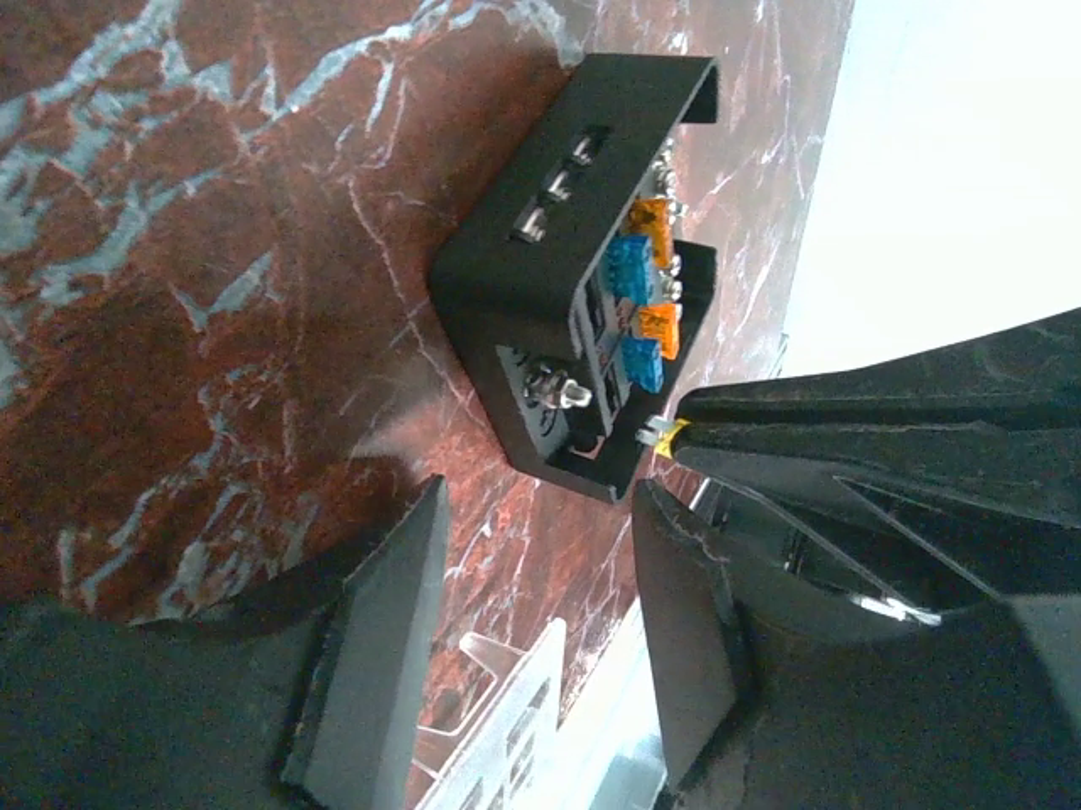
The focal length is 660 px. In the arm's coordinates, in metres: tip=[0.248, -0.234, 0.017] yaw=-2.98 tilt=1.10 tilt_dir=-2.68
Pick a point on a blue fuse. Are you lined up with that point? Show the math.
Blue fuse: at (644, 363)
Spot straight below the gripper: (445, 460)
Error right in the image ~ 0.049 m
Error up in the image ~ 0.009 m
Image right, in the arm's axes = (cos(yaw), sin(yaw)) = (cos(-2.98), sin(-2.98)) = (-0.987, -0.161)
Image up, in the arm's axes = (-sin(yaw), cos(yaw)) = (0.161, -0.987)
Move = error right * image right + error up * image up = 0.049 * (-0.987, -0.161) + 0.009 * (0.161, -0.987) = (-0.047, -0.017) m
Target = tip + move = (0.248, -0.234) + (-0.047, -0.017) = (0.201, -0.251) m
Distance to move = sqrt((-0.047)**2 + (-0.017)**2) = 0.050 m
Lined up (within 0.02 m)? 0.050 >= 0.02, so no
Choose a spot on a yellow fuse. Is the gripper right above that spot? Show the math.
Yellow fuse: at (647, 218)
Spot straight below the gripper: (445, 460)
Error right in the image ~ 0.046 m
Error up in the image ~ 0.049 m
Image right, in the arm's axes = (cos(yaw), sin(yaw)) = (cos(-2.98), sin(-2.98)) = (-0.987, -0.161)
Image up, in the arm's axes = (-sin(yaw), cos(yaw)) = (0.161, -0.987)
Move = error right * image right + error up * image up = 0.046 * (-0.987, -0.161) + 0.049 * (0.161, -0.987) = (-0.038, -0.056) m
Target = tip + move = (0.248, -0.234) + (-0.038, -0.056) = (0.210, -0.290) m
Distance to move = sqrt((-0.038)**2 + (-0.056)**2) = 0.068 m
Lined up (within 0.02 m)? 0.068 >= 0.02, so no
